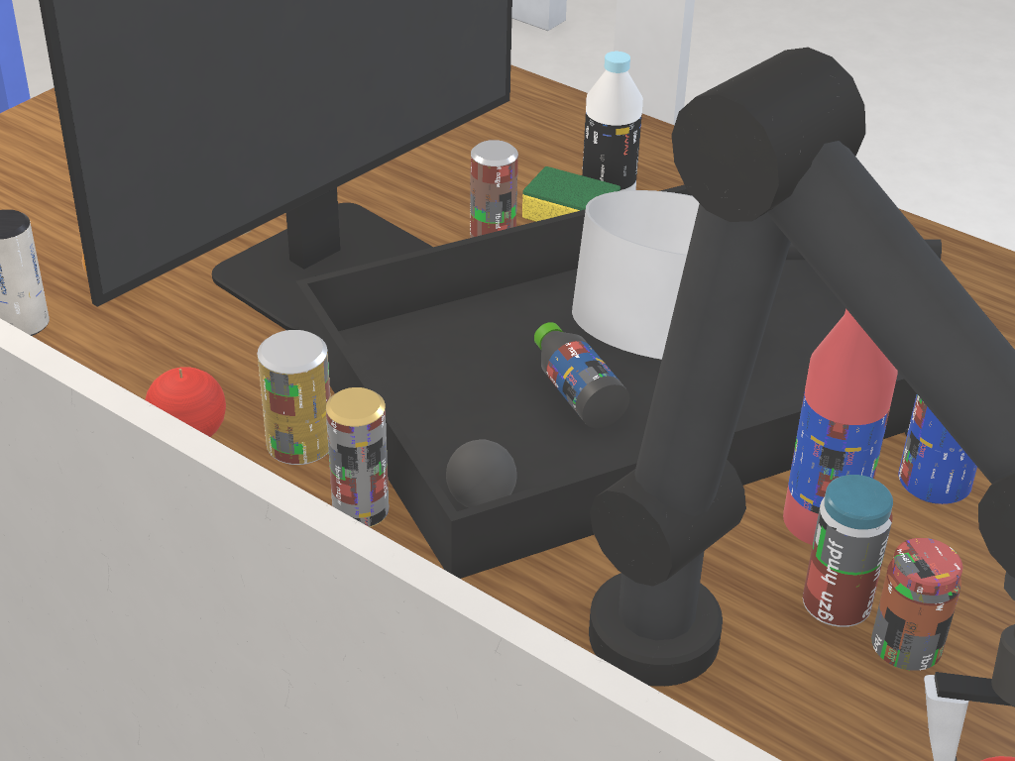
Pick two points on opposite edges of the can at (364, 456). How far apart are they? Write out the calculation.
Actual span ≈ 5.1 cm
Edge pixels: (330, 458), (386, 456)
Span in pixels = √((386 − 330)² + (458 − 456)²) = 56 px
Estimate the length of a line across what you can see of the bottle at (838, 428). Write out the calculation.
Actual span ≈ 7.4 cm
Edge pixels: (799, 420), (882, 438)
Span in pixels = √((882 − 799)² + (438 − 420)²) = 85 px
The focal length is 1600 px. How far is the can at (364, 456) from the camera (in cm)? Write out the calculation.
Depth = focal length × actual span ÷ span in pixels = 1600 × 5.1 ÷ 56 = 145.7 cm
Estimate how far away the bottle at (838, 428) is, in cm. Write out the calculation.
Depth = focal length × actual span ÷ span in pixels = 1600 × 7.4 ÷ 85 = 139.3 cm
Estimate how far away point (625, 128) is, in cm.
188.9
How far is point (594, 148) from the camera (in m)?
1.913
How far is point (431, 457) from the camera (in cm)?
157.1
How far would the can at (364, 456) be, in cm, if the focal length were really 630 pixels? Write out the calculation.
Depth = focal length × actual span ÷ span in pixels = 630 × 5.1 ÷ 56 = 57.4 cm
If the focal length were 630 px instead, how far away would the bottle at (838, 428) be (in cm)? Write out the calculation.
Depth = focal length × actual span ÷ span in pixels = 630 × 7.4 ÷ 85 = 54.8 cm
